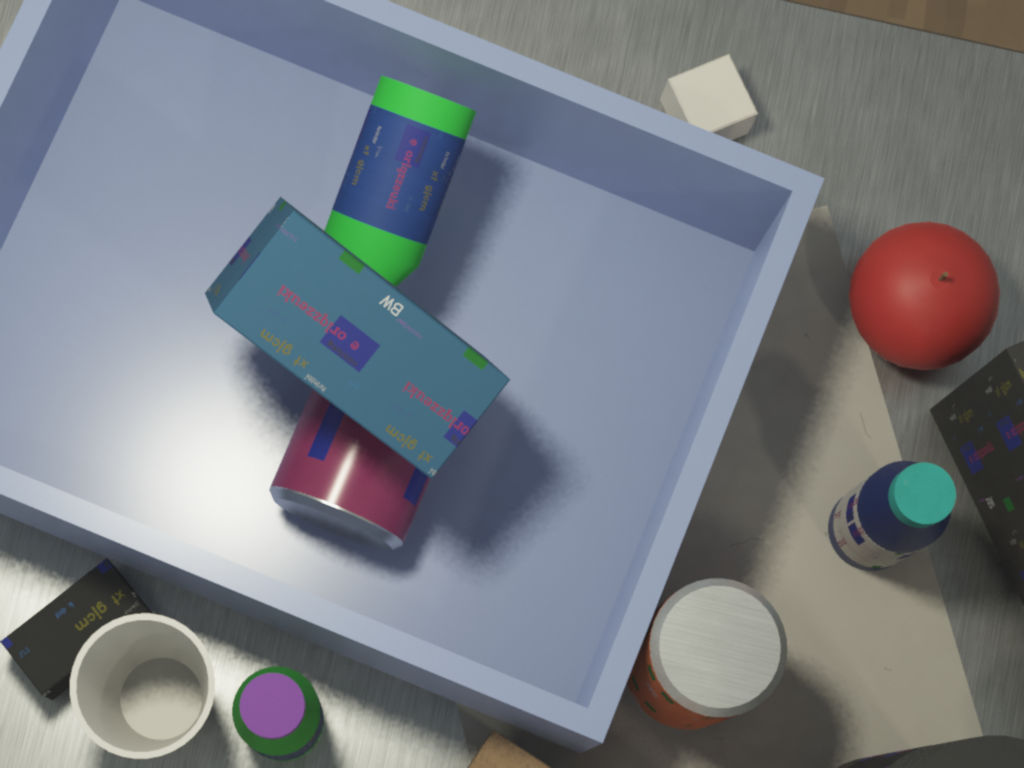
<question>What's the distance from my viewpoint to the box at <70, 627>? Use cm.</question>
<answer>around 113.9 cm</answer>
<question>What is the distance between the spot at <655, 49> and the can at <708, 655>, measured point to point? Use cm.</question>
<answer>around 36.7 cm</answer>
<question>Find the distance between the box at <70, 627> and the block at <711, 99>. Use cm.</question>
<answer>around 43.7 cm</answer>
